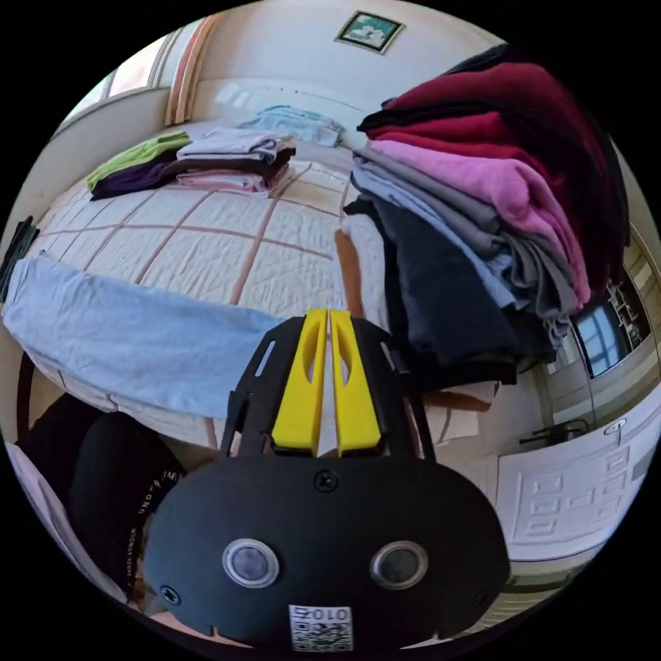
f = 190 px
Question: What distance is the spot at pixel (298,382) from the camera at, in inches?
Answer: Approximately 3.0 in.

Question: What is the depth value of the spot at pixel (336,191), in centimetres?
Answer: Around 48.3 cm.

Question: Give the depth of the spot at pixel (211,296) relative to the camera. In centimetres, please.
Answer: Around 22.2 cm.

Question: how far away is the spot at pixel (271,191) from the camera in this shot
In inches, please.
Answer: Around 14.4 in.

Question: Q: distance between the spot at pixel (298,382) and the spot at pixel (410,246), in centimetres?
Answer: The distance is about 11.9 cm.

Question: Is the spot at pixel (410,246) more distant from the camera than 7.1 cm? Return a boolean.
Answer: true

